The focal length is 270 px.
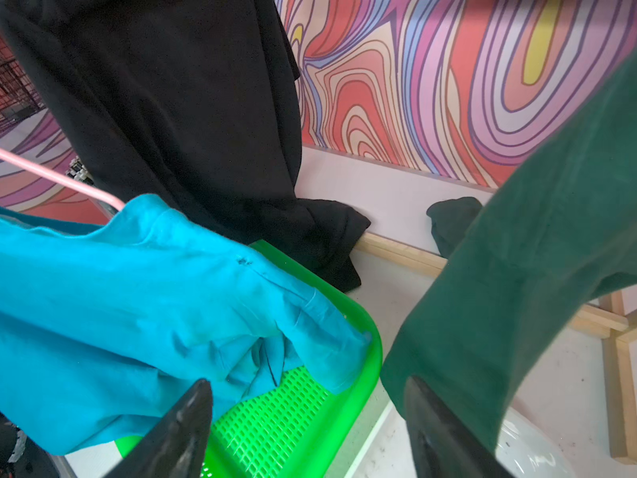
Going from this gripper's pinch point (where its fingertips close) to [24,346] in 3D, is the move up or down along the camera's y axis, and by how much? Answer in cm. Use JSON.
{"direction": "down", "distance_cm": 3.3}

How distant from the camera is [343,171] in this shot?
646 millimetres

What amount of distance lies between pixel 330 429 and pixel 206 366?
14.1 centimetres

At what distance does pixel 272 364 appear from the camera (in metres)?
0.35

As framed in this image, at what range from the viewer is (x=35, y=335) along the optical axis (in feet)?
0.71

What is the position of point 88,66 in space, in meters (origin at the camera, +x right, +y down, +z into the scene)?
(-0.171, -0.119, 0.191)

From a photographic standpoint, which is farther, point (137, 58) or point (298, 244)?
point (298, 244)

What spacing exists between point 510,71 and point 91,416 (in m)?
0.71

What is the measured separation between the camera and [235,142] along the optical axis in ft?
1.10

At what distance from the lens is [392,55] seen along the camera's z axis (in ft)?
1.70

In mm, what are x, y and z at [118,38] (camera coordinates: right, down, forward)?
(-160, -149, 207)

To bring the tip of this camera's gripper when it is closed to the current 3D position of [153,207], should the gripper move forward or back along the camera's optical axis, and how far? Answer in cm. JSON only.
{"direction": "forward", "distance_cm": 5.8}

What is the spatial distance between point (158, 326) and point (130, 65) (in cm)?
21.0

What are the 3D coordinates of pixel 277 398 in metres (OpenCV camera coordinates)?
(-0.054, 0.191, 0.342)

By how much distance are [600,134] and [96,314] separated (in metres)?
0.31

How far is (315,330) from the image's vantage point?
217 millimetres

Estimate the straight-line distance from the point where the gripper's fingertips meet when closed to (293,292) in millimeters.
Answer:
104

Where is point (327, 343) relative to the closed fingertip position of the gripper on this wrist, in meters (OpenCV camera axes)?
(0.010, 0.033, 0.132)

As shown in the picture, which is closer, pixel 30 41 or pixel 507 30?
pixel 30 41

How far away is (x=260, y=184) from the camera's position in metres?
0.37

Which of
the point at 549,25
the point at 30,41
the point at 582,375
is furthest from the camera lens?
the point at 549,25

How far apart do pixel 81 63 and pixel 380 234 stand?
453mm

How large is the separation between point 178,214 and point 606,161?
187 mm

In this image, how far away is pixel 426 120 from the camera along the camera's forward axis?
1.850ft

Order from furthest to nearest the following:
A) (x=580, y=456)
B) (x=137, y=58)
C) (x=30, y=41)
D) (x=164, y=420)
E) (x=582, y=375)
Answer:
(x=582, y=375), (x=580, y=456), (x=137, y=58), (x=30, y=41), (x=164, y=420)

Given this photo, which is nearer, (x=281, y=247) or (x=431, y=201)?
(x=281, y=247)

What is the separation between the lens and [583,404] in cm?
33.0
